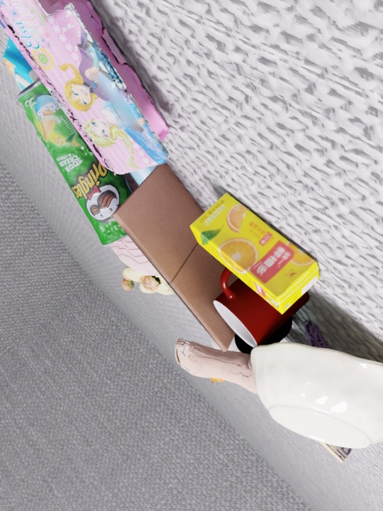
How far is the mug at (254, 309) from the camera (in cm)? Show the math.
Edges: (220, 276), (306, 303)
Physical size across the line of sight ≈ 10.3 cm
Apparent size = √((306 − 220)² + (303 − 276)²) = 90 px
Focal length ≈ 650 px
Depth = focal length × physical size / apparent size = 650 × 10.3 / 90 = 74.4 cm
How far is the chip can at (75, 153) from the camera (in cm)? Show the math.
Edges: (35, 82), (125, 236)
Physical size across the line of sight ≈ 22.8 cm
Apparent size = √((125 − 35)² + (236 − 82)²) = 178 px
Depth = focal length × physical size / apparent size = 650 × 22.8 / 178 = 83.3 cm
